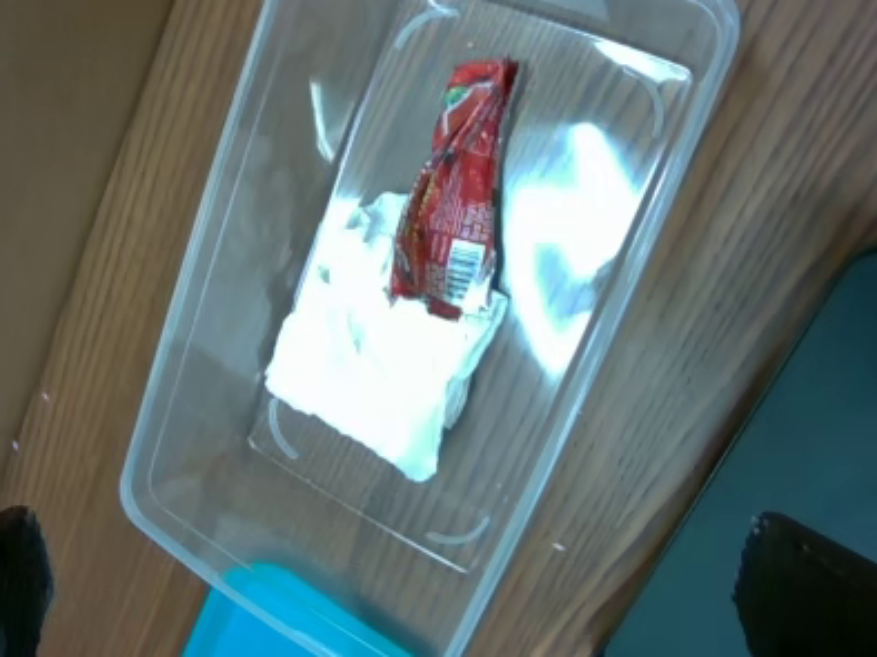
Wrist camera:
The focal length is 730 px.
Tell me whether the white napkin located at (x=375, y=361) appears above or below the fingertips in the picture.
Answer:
Above
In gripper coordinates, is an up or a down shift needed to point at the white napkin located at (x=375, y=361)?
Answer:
Down
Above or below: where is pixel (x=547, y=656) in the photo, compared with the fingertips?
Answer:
Below
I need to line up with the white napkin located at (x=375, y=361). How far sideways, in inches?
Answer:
Left: 0.4 in
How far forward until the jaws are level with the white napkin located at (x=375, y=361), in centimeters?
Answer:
27.7 cm
